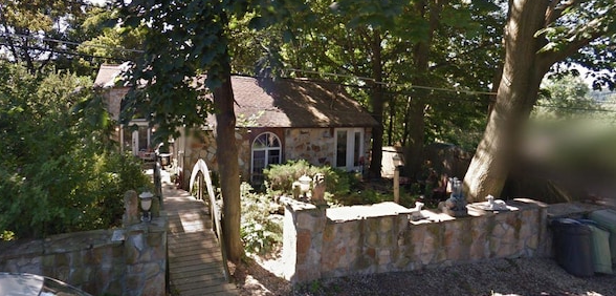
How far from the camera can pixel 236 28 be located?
28.7 feet

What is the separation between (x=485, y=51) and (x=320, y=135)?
695cm

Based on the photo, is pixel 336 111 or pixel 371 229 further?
pixel 336 111

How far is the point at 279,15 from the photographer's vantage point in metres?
3.73

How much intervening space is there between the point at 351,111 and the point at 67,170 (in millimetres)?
11739

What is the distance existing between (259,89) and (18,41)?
1603 cm

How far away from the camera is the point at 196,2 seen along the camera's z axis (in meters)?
4.85

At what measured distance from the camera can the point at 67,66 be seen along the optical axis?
23.7m

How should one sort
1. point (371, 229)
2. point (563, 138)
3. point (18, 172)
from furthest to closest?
point (563, 138)
point (371, 229)
point (18, 172)

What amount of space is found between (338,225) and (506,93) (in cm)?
559

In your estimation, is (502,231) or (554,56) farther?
(554,56)

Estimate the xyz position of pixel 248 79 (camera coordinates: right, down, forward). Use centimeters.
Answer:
(-237, -275, 1564)

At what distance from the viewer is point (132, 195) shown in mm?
5350

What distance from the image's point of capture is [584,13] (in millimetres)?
8790

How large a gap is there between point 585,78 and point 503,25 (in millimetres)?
3242

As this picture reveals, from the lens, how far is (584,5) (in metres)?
8.98

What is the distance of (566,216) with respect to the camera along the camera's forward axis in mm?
7926

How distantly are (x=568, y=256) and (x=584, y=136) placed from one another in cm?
252

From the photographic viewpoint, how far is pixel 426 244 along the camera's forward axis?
6.95 meters

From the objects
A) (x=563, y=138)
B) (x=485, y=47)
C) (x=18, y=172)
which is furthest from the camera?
(x=485, y=47)

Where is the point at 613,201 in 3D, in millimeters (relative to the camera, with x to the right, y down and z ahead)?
(6632, 1149, 8574)

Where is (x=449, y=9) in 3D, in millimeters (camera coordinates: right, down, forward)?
(2525, -2452, 6990)

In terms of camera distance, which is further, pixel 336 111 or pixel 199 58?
pixel 336 111
